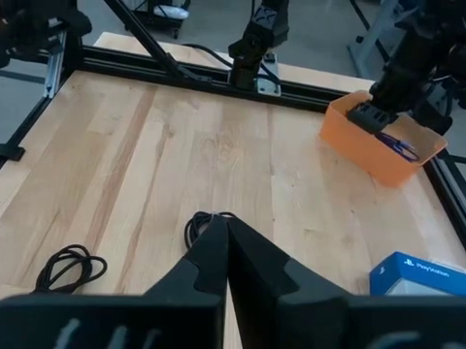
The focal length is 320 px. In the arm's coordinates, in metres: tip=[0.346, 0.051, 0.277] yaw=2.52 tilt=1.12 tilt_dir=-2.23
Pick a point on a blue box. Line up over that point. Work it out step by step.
Blue box: pixel (407, 275)
Going straight down, the gripper lands: below the picture
Error right in the picture: about 0.255 m
Error up in the picture: about 0.102 m
Picture right, in the arm's axes = (cos(yaw), sin(yaw)) = (cos(2.52), sin(2.52)) = (-0.813, 0.582)
Picture up, in the arm's axes = (-sin(yaw), cos(yaw)) = (-0.582, -0.813)
Move = error right * picture right + error up * picture up = 0.255 * (-0.813, 0.582) + 0.102 * (-0.582, -0.813) = (-0.267, 0.065) m
Goal = tip + move = (0.346, 0.051) + (-0.267, 0.065) = (0.079, 0.116) m
Distance to move = sqrt((-0.267)^2 + 0.065^2) = 0.275 m
Lined up before the move (within 0.02 m)? 0.275 >= 0.02, so no
